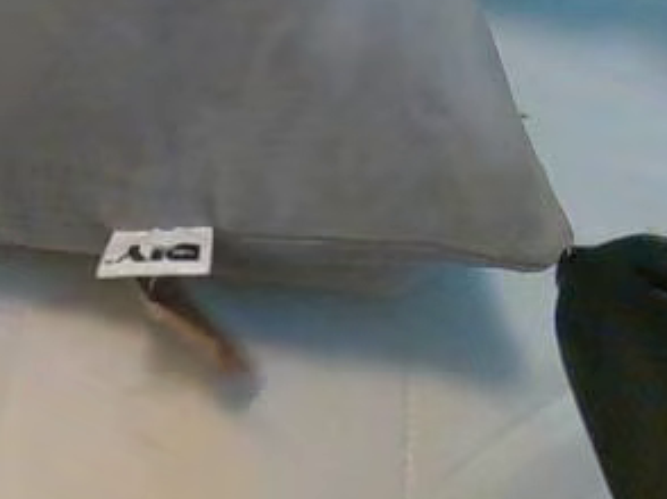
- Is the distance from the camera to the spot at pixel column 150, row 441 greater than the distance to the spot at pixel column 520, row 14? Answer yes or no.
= no
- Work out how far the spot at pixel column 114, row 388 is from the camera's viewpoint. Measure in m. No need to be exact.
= 0.28
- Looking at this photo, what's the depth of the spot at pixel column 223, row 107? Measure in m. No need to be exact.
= 0.21
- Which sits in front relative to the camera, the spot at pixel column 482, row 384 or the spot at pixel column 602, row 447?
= spot at pixel column 602, row 447
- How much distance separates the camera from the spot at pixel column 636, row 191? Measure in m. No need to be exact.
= 0.31
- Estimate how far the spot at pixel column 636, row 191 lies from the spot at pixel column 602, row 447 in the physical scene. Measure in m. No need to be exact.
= 0.23
